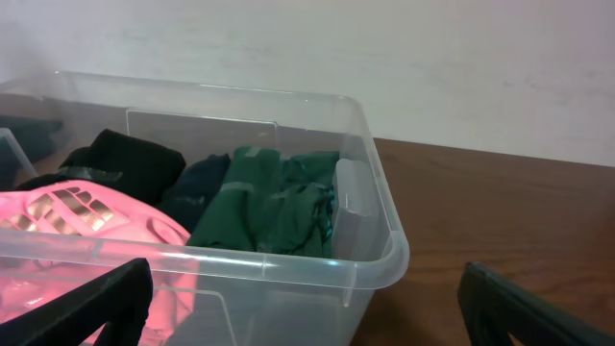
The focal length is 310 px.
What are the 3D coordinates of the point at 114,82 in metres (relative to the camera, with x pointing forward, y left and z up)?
(0.366, 0.225, 0.106)

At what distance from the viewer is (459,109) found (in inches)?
21.96

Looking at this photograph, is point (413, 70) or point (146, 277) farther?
point (413, 70)

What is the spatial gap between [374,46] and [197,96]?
0.305 metres

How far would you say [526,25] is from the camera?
484 mm

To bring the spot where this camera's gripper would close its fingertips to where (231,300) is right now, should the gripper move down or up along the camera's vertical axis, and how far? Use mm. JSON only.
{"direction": "down", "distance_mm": 37}

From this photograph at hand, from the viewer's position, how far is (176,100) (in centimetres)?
37.2

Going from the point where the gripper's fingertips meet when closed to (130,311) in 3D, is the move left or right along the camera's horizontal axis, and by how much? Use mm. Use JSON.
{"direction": "left", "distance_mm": 48}

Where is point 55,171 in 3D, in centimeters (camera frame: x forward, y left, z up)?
(36.5, 29.5, 0.0)

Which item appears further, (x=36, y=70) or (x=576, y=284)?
(x=36, y=70)

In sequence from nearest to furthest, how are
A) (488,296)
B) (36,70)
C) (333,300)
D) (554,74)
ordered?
(488,296) < (333,300) < (554,74) < (36,70)

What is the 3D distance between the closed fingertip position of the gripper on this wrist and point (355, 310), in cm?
8.7

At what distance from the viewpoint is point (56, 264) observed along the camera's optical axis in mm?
159

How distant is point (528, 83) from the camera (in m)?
0.527

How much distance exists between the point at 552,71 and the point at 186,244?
616 mm

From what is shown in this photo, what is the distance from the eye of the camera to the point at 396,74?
534 mm

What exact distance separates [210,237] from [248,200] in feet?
0.190

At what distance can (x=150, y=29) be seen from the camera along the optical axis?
1.779ft

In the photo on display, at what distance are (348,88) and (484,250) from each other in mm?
332

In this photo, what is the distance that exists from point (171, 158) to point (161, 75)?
0.926 ft

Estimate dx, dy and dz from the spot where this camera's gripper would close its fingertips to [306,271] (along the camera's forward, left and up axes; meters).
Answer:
(0.035, -0.001, -0.007)

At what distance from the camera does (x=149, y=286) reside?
0.095 m

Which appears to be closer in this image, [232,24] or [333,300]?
[333,300]

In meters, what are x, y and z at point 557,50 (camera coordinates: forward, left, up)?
(0.499, -0.409, 0.196)

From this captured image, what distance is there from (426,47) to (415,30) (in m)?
0.034

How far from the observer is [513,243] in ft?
1.223

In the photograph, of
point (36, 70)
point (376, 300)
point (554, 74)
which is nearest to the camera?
point (376, 300)
